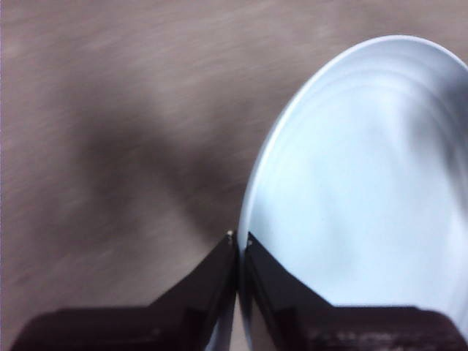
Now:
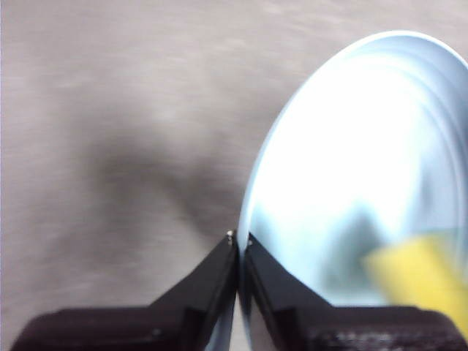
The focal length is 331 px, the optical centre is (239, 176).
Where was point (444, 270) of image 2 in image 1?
out of view
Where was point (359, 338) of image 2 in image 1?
on the gripper
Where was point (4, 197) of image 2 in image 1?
[30, 161]
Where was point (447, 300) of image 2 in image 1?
out of view
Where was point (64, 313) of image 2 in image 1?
on the gripper
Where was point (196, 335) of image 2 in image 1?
on the gripper
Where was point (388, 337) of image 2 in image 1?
on the gripper
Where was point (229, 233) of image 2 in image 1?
on the gripper
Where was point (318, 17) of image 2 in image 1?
out of view
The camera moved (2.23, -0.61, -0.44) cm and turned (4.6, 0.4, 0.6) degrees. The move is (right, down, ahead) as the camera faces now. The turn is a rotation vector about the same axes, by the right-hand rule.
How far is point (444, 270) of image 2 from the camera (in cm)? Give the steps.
Same point in image 1: out of view, so can't triangulate
Depth by eye ≈ 19.3 cm
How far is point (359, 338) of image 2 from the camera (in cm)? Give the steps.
Same point in image 1: it moves with the camera, so can't triangulate
Depth by eye ≈ 5.2 cm
